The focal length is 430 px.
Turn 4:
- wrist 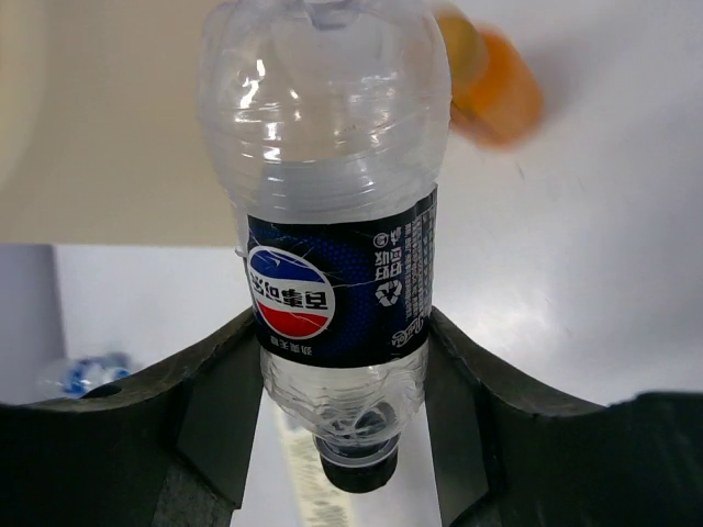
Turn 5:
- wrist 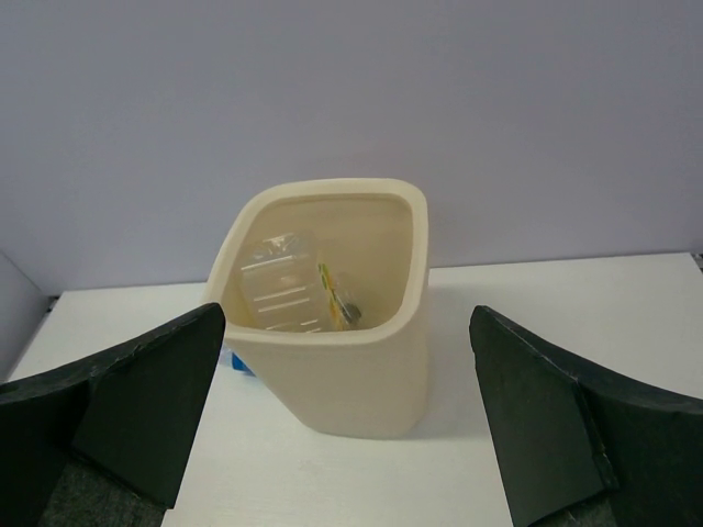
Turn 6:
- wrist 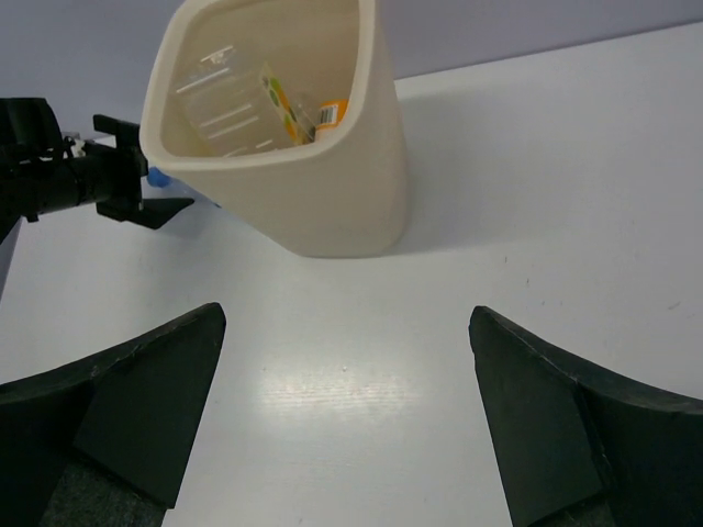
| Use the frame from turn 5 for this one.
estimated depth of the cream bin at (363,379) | 39cm |
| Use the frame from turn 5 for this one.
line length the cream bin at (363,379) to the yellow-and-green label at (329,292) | 12cm |
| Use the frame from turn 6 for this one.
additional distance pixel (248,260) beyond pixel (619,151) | 9cm |
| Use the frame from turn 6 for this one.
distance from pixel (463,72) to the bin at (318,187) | 38cm |
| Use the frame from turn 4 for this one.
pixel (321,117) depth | 9cm |
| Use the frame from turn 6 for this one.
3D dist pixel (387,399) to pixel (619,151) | 41cm |
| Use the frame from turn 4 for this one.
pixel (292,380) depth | 12cm |
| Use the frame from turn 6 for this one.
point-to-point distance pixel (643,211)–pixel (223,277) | 54cm |
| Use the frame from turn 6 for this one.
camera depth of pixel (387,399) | 50cm |
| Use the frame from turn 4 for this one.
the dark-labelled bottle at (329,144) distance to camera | 9cm |
